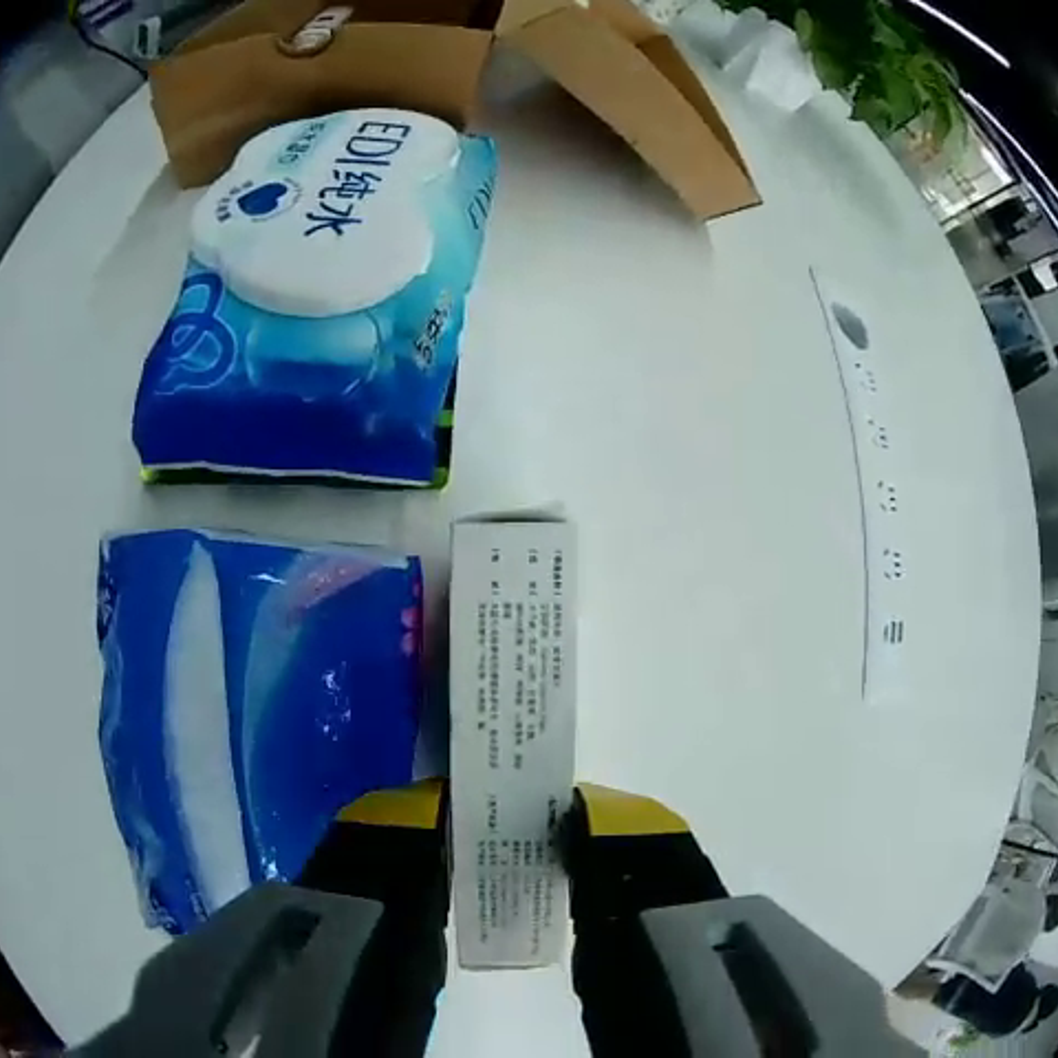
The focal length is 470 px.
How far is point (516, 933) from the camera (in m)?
0.083
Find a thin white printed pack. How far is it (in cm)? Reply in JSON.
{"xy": [514, 567], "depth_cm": 9.8}
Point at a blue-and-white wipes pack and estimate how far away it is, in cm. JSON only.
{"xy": [303, 358], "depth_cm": 9.4}
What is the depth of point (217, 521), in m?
0.138
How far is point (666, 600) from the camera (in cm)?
17.6
